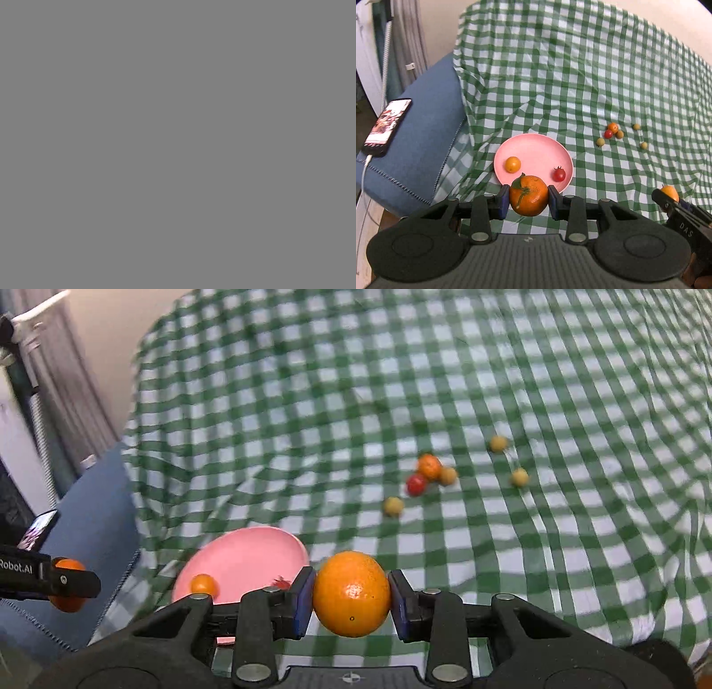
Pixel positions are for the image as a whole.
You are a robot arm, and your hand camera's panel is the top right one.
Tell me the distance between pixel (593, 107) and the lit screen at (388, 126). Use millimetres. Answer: 655
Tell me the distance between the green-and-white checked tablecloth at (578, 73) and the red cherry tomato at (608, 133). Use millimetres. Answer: 263
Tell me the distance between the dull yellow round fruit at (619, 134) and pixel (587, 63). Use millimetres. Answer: 304
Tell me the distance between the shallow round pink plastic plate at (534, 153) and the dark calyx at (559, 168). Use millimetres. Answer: 83
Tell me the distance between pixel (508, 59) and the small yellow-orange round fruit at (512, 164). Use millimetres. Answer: 418
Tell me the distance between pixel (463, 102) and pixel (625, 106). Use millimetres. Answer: 604
